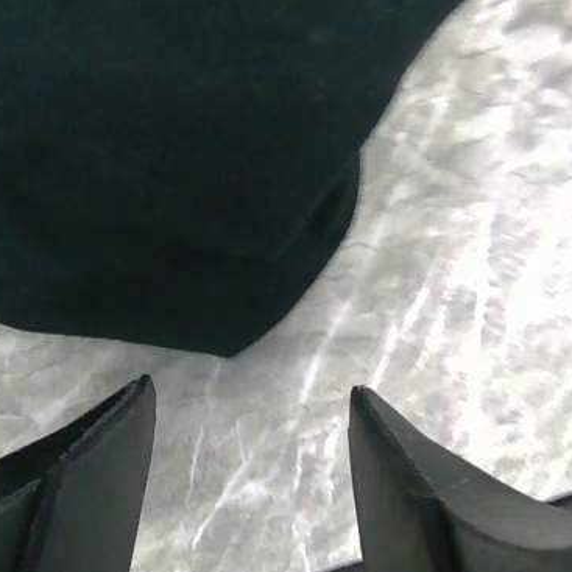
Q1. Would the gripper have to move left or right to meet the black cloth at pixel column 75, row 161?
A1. left

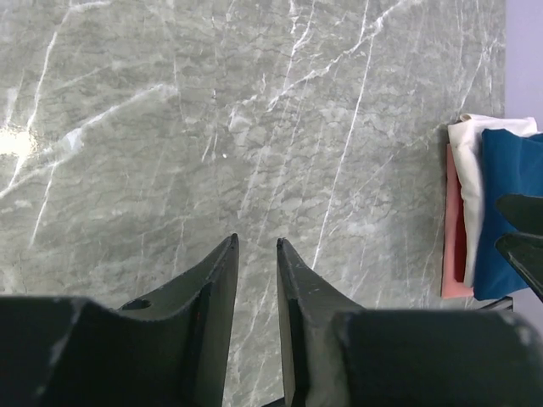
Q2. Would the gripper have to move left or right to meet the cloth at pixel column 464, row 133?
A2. right

